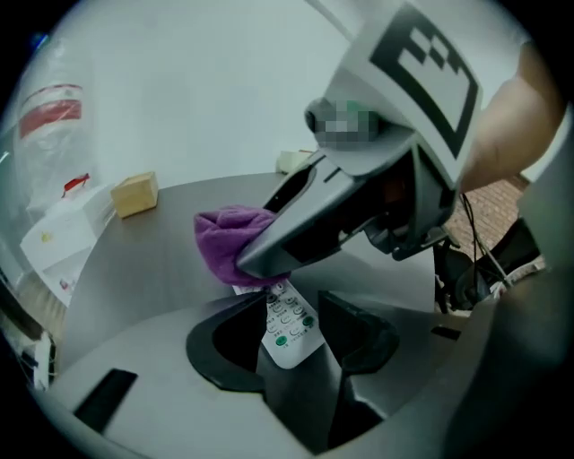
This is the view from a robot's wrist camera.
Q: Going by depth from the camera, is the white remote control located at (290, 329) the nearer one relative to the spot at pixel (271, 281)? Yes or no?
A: Yes.
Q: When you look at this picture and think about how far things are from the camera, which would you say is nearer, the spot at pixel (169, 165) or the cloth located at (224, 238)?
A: It's the cloth located at (224, 238).
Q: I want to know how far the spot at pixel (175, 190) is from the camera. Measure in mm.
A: The depth is 415 mm.
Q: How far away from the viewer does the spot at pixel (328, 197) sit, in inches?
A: The camera is 2.7 in from the spot at pixel (328, 197).
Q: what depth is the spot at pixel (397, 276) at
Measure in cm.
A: The spot at pixel (397, 276) sits about 16.2 cm away.
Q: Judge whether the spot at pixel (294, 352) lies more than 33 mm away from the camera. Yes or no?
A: Yes.
